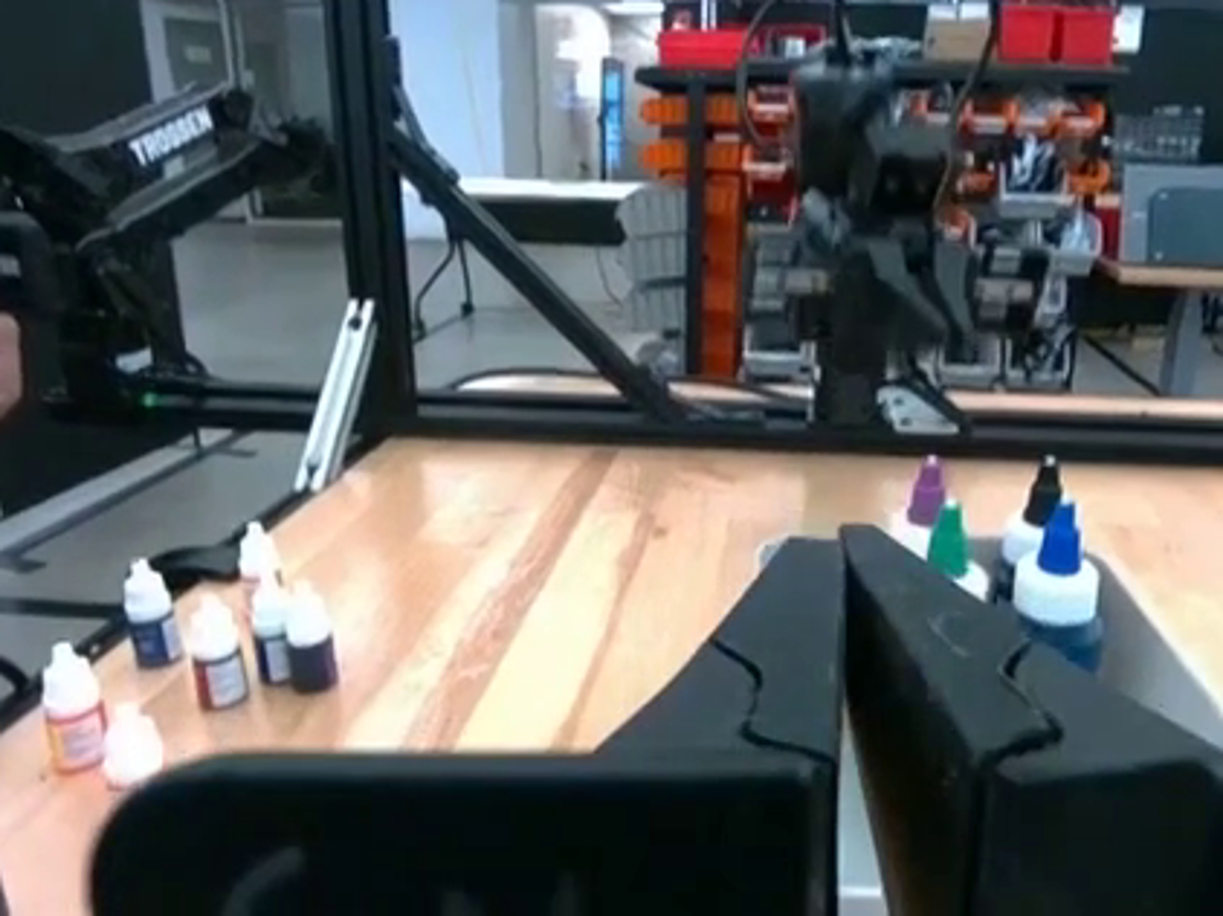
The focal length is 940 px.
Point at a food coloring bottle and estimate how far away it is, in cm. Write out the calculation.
Pixel: (68, 682)
Endpoints: (60, 644), (85, 769)
Size in pixels = √((85 - 60)² + (769 - 644)²) = 127 px
Physical size ≈ 5.0 cm
Depth = focal length · physical size / size in pixels = 940 · 5.0 / 127 = 37.0 cm
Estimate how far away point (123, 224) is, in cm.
69.8
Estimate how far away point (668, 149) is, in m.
2.598
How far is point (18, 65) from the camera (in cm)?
235.2
